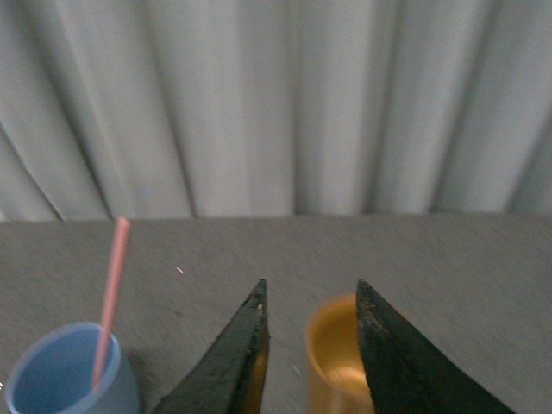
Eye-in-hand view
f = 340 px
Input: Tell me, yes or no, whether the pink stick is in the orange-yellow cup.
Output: No, it's in the blue cup.
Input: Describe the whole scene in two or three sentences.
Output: A blue cup with a pink stick leaning in it stands at the lower left of a dark grey surface, and an orange-yellow cup stands to the right of the middle. Two dark gripper fingers reach in from the bottom edge, partly in front of the orange-yellow cup. A pale grey curtain hangs in folds across the background.
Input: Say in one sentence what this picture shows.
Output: A robot gripper's dark fingers are near an orange-yellow cup on a dark grey surface, with a blue cup holding a pink stick to the left and a pale curtain behind.
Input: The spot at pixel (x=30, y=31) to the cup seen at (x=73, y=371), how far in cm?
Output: About 40.5 centimeters.
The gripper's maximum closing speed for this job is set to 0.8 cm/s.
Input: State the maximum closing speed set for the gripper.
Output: The maximum closing speed is set to 0.8 cm/s.
